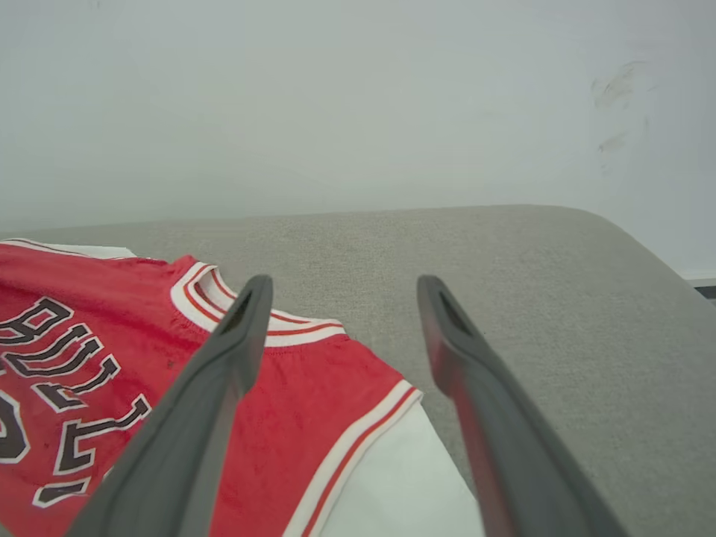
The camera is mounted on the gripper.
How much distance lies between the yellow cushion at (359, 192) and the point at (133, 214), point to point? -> Can't see any yellow cushion.
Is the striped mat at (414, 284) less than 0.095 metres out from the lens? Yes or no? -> Not in this picture.
Less than 0.12 metres between the lens and the garment at (88, 336)? Yes or no? -> No.
